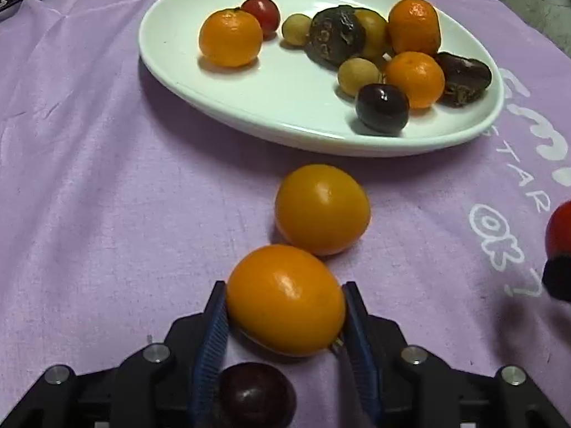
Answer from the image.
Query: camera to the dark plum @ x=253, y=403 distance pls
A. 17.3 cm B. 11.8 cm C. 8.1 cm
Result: C
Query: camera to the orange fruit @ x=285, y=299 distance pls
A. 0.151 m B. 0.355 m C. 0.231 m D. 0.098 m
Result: D
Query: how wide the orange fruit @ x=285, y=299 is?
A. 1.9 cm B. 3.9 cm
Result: B
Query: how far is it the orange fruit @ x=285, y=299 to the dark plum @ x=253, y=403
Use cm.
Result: 3.2 cm
